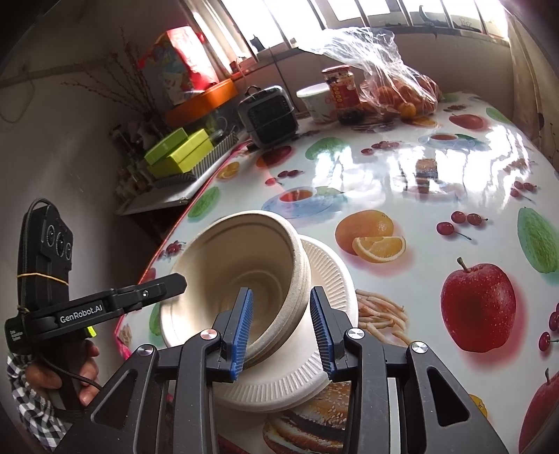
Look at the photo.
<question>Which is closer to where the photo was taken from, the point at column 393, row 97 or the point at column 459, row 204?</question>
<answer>the point at column 459, row 204</answer>
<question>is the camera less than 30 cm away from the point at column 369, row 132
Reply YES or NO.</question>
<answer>NO</answer>
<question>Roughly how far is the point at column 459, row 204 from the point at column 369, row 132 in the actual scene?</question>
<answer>approx. 24.4 cm</answer>
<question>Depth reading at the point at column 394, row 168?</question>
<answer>approx. 26.1 cm</answer>
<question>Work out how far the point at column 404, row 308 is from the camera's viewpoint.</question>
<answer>approx. 14.9 cm</answer>
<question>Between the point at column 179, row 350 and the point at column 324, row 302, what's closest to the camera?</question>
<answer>the point at column 179, row 350</answer>
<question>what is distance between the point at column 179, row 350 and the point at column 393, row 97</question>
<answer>approx. 50.9 cm</answer>
